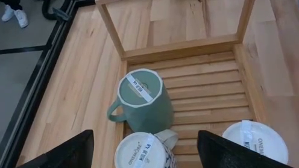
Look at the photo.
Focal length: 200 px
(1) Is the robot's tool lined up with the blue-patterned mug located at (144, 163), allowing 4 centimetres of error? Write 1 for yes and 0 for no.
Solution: 0
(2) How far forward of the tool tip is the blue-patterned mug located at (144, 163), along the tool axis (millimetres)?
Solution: I'd say 105 millimetres.
